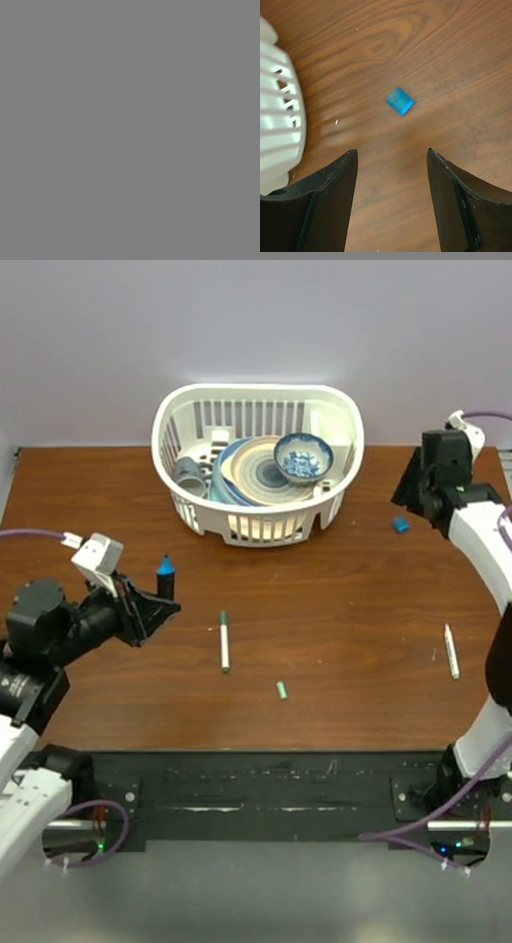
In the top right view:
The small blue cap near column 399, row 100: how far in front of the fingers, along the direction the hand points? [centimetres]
11.6cm or so.

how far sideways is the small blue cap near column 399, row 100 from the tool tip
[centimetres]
Best guess: 1.0cm to the right.

